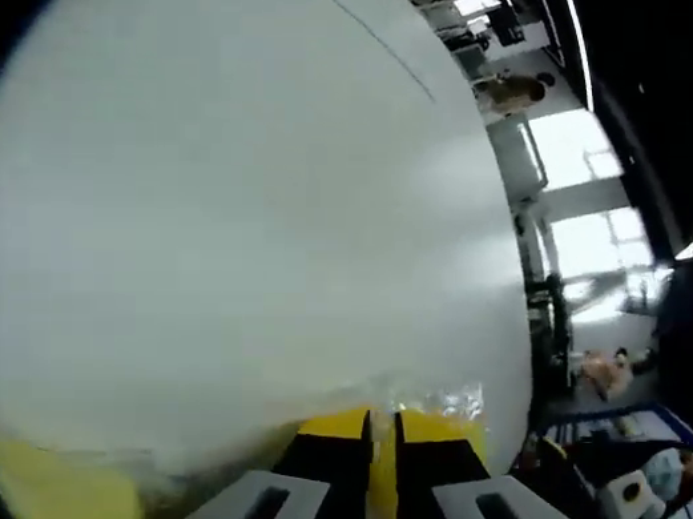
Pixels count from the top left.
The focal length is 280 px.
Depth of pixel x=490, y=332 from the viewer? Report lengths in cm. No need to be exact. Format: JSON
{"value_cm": 31}
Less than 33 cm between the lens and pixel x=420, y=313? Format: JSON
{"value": true}
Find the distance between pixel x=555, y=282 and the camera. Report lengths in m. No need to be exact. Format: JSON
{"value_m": 0.68}
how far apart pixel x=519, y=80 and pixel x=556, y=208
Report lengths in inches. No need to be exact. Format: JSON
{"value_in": 92}
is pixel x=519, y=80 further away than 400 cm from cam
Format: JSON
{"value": false}
